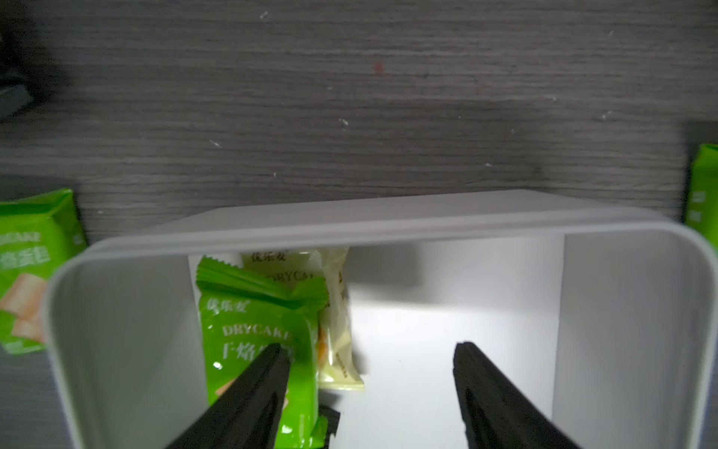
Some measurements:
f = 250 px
(1) From the wrist camera view, is the green packet seen at (256, 330) on the gripper's left side? (yes/no)
Solution: yes
(2) left or right to line up w/ the cream packet seen at (335, 342)?
Solution: left
(3) Should the gripper go up or down in the onboard camera view so it's aimed squarely at the green packet seen at (256, 330)?
Solution: up
(4) How deep is the cream packet seen at (335, 342) relative to the fingertips, in the gripper's pointing direction?
Solution: approx. 0.6 inches
